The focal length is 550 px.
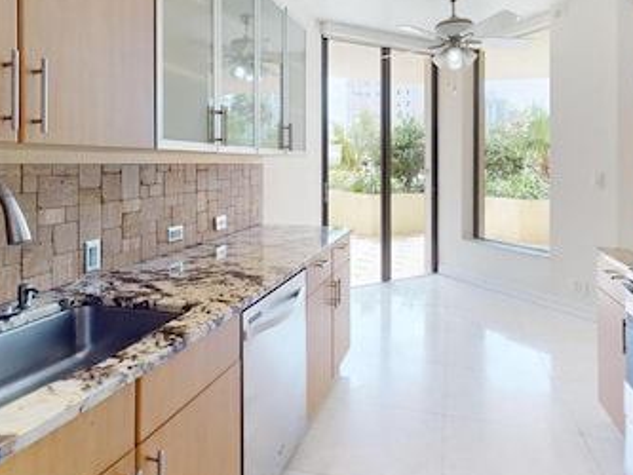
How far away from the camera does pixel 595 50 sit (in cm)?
448

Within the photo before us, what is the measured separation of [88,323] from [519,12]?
487 cm

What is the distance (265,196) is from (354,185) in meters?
2.05

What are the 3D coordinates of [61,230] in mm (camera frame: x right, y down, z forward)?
(-856, -22, 1838)

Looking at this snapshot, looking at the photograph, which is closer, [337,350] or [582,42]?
[337,350]

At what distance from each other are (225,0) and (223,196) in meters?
1.21

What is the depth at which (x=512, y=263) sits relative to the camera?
18.2 ft

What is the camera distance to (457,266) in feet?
20.5

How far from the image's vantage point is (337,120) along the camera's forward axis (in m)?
5.66

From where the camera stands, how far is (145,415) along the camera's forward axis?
3.87 ft

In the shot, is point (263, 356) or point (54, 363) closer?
point (54, 363)

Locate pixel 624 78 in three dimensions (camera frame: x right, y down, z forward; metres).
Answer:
(2.44, -1.26, 4.32)

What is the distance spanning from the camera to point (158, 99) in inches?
68.4

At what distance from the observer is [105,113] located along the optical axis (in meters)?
1.48

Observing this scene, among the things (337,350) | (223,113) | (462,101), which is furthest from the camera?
(462,101)

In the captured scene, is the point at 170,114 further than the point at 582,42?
No

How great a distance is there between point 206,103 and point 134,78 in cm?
55

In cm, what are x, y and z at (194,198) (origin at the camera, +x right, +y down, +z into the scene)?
(-63, -20, 284)

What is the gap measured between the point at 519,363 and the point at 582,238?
1654 millimetres

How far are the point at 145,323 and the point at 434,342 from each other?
2873 mm

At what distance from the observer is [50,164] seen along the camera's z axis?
1.78 metres

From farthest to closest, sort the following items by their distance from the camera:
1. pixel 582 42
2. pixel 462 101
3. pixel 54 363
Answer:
pixel 462 101 > pixel 582 42 > pixel 54 363

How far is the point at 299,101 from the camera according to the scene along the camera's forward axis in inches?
143
